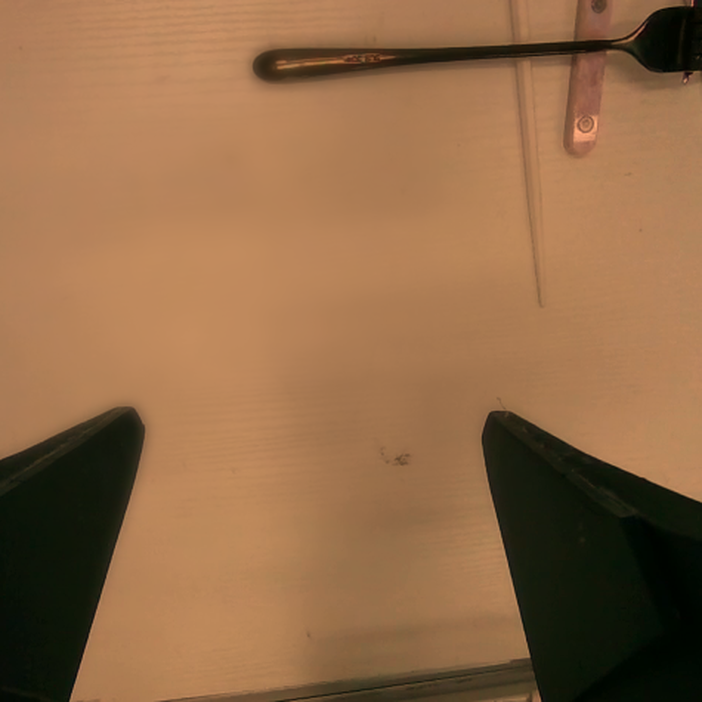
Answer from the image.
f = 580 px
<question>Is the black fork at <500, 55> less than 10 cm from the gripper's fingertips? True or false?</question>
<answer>false</answer>
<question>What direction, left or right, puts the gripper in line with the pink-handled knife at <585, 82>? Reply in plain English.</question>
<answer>Relative to the end effector, the pink-handled knife at <585, 82> falls on the right.</answer>
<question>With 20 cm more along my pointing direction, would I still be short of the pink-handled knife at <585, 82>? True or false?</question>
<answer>false</answer>
